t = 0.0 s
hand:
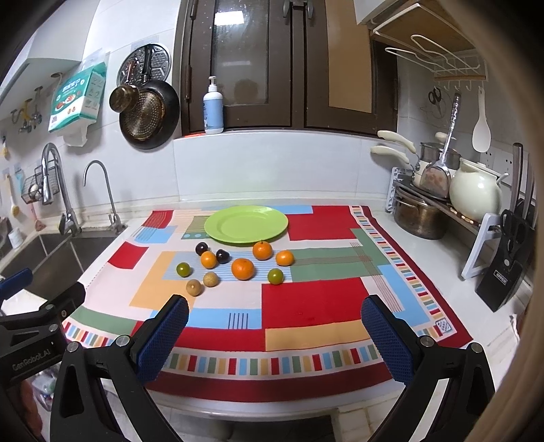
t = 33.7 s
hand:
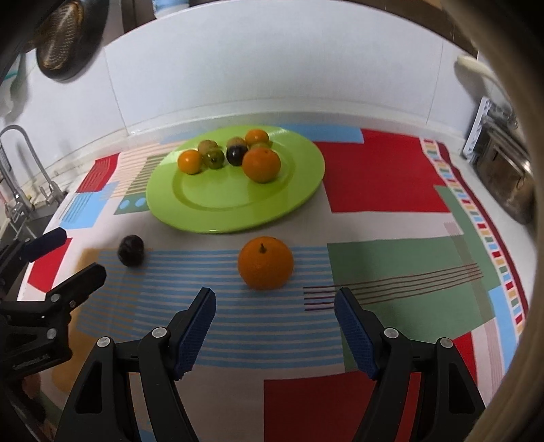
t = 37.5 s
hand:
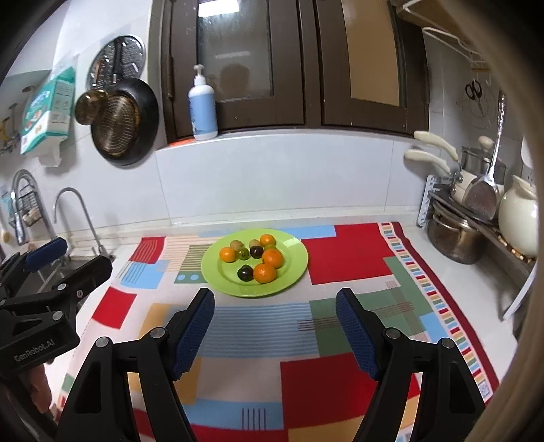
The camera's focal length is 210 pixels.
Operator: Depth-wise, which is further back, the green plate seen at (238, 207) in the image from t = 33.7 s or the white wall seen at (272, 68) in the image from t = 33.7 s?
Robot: the white wall
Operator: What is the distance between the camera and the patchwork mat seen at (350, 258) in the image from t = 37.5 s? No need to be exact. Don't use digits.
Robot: forty-three centimetres
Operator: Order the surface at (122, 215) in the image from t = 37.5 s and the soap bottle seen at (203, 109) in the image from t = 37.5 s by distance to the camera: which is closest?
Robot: the soap bottle seen at (203, 109) in the image from t = 37.5 s
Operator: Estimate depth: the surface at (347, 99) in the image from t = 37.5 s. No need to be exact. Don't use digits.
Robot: forty-three centimetres
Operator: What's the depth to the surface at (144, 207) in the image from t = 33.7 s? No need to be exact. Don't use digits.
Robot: twenty-two centimetres
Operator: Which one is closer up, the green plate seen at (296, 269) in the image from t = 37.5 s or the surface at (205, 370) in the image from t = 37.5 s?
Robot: the surface at (205, 370) in the image from t = 37.5 s
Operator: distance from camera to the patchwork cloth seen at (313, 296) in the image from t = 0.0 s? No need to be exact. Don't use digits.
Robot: thirty-three centimetres
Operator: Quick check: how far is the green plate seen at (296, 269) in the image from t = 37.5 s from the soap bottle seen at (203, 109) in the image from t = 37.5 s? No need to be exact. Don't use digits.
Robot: thirty-nine centimetres
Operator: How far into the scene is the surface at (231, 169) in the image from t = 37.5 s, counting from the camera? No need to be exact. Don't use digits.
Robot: forty-five centimetres
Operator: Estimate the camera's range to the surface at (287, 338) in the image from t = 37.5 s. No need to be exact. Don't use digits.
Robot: twenty-eight centimetres
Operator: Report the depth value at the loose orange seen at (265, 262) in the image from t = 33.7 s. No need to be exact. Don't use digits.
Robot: fourteen centimetres
